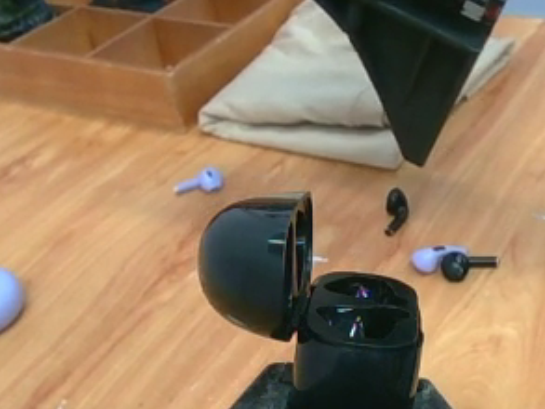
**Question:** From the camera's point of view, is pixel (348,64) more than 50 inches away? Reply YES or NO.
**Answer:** NO.

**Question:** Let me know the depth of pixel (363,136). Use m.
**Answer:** 0.503 meters.

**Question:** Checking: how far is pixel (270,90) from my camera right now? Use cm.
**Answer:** 55.2 centimeters.

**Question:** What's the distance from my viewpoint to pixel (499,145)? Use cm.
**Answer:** 49.4 centimeters.

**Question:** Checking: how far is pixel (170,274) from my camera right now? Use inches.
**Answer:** 17.1 inches.

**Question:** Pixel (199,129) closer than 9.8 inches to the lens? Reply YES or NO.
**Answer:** NO.

